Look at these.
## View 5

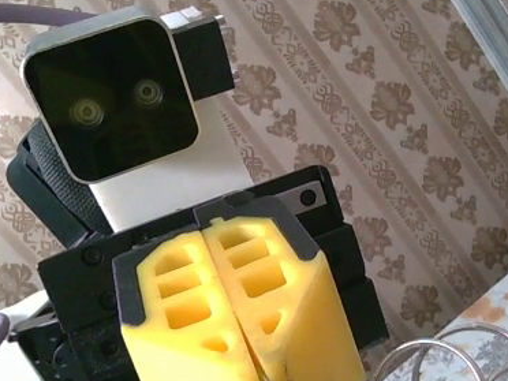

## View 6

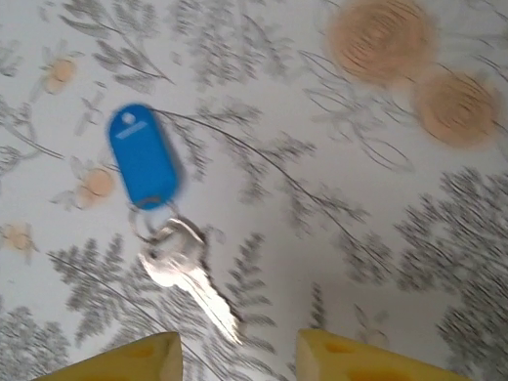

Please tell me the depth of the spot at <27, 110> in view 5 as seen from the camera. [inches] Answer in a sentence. That's 27.7 inches.
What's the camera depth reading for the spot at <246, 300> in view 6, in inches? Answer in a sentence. The spot at <246, 300> in view 6 sits about 5.6 inches away.
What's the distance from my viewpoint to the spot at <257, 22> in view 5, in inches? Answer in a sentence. Its depth is about 28.7 inches.
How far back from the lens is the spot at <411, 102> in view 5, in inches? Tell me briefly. Approximately 30.2 inches.
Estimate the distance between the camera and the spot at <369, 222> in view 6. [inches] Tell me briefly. Maybe 5.6 inches.
